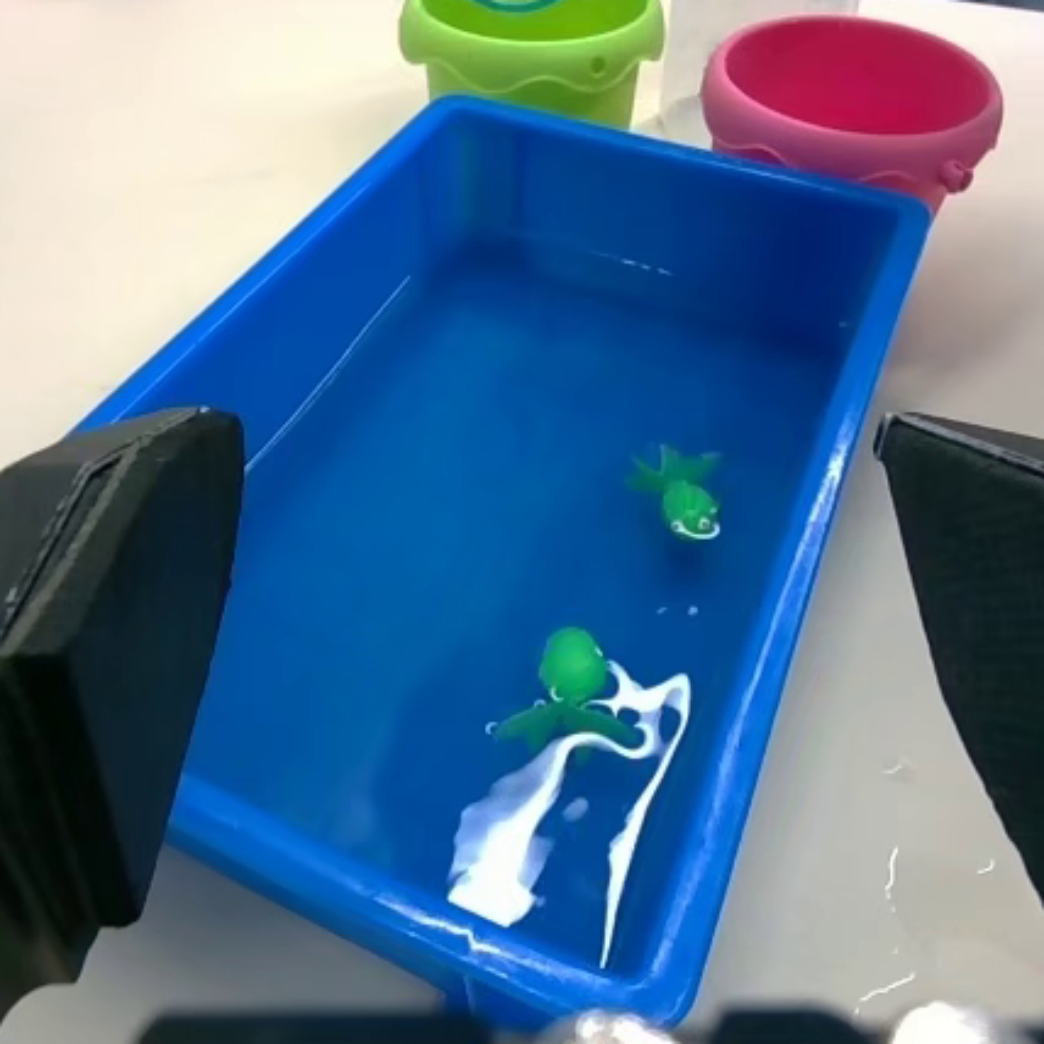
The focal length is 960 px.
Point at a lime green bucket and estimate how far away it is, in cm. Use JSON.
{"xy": [564, 57], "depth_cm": 38.5}
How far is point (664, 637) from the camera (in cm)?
27.8
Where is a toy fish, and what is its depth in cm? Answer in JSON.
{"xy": [689, 508], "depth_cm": 30.2}
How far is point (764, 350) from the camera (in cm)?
36.8
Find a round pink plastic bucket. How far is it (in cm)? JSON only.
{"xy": [845, 98], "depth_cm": 41.3}
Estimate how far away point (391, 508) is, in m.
0.315
